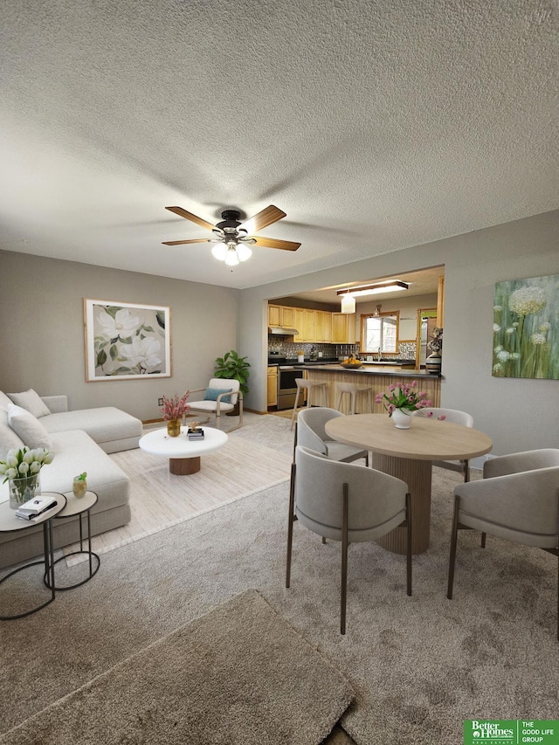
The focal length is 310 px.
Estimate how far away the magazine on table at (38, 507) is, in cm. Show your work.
Edges: (17, 517), (54, 496)
Actual size ≈ 20.9 cm
Apparent size = √((54 − 17)² + (517 − 496)²) = 43 px
Depth = focal length × actual size ÷ apparent size = 310 × 20.9 ÷ 43 = 150.7 cm
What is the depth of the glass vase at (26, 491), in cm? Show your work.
Edges: (16, 478), (16, 509)
Actual size ≈ 16.3 cm
Apparent size = 509 − 478 = 31 px
Depth = focal length × actual size ÷ apparent size = 310 × 16.3 ÷ 31 = 163.0 cm
